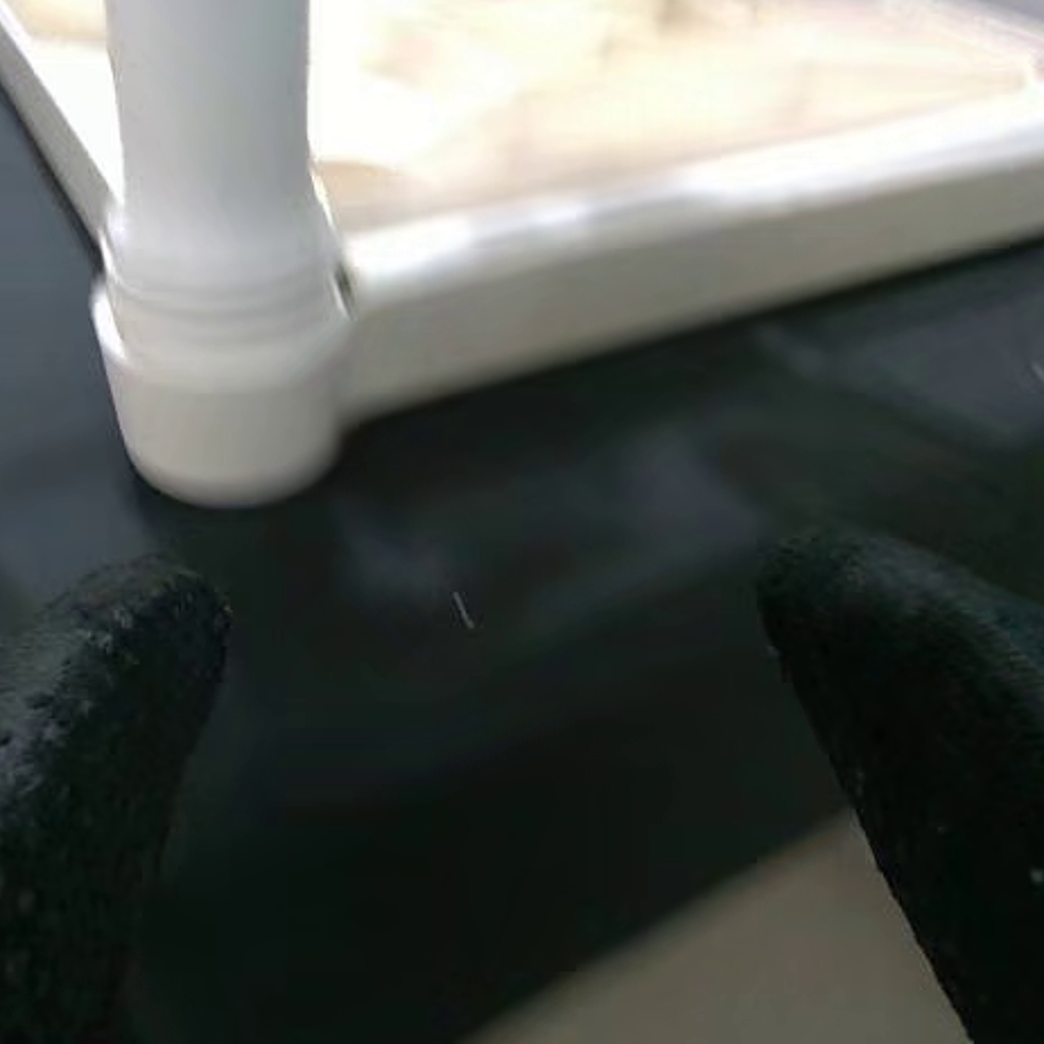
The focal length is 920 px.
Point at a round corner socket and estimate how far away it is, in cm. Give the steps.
Position in the image: (229, 416)
Opposite edges: (113, 394), (339, 405)
Apparent size = √((339 - 113)² + (405 - 394)²) = 226 px
Actual size ≈ 4.9 cm
Distance from the camera = focal length · actual size / apparent size = 920 · 4.9 / 226 = 19.9 cm
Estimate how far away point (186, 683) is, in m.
0.090
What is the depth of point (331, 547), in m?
0.203
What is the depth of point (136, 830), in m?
0.076
